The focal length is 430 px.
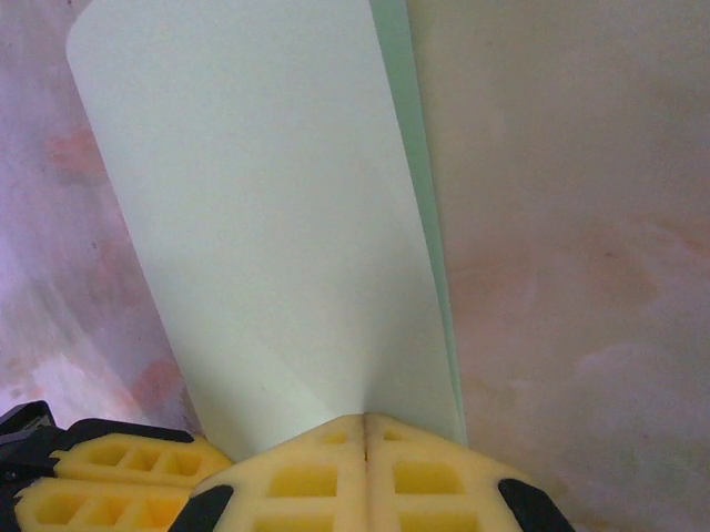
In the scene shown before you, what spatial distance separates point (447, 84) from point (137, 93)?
0.093 m

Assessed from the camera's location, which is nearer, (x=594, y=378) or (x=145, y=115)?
(x=594, y=378)

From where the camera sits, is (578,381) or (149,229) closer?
(578,381)

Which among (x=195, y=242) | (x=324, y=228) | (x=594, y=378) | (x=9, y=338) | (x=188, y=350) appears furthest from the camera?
(x=9, y=338)

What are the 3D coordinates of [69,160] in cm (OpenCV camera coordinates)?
(-10.9, -4.0, 16.1)

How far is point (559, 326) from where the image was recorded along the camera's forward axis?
0.207 ft

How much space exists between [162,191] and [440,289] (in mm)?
88

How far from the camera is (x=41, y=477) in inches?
4.83

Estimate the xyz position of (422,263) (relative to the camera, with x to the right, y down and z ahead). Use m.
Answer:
(0.011, -0.001, 0.075)

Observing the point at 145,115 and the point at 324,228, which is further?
the point at 145,115

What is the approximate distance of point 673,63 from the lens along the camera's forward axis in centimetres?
4.8

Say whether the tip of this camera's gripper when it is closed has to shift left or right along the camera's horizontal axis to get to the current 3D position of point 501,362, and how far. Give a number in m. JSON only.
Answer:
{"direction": "right", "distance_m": 0.022}

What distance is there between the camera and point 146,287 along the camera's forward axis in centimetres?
14.7

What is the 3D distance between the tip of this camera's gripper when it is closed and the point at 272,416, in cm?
3.5

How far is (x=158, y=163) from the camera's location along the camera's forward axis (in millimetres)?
119

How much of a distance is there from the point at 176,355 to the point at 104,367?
3.11 inches

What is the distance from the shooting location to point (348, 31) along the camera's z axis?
2.84 inches

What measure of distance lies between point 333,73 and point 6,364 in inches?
16.82

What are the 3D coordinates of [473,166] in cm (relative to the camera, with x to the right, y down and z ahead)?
(1.7, -1.5, 6.5)

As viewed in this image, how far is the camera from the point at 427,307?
7.7cm

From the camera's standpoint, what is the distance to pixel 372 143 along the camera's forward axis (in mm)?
75

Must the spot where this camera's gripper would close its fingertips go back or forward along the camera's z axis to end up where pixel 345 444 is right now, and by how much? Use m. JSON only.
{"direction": "back", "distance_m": 0.017}

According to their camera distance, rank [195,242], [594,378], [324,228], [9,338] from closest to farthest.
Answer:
1. [594,378]
2. [324,228]
3. [195,242]
4. [9,338]

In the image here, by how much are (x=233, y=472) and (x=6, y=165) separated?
22.9cm

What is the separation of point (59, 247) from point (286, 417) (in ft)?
0.499

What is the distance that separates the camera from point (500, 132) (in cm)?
6.1

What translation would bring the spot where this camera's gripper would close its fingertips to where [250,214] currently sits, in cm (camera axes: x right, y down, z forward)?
(-2.7, -4.8, 0.6)
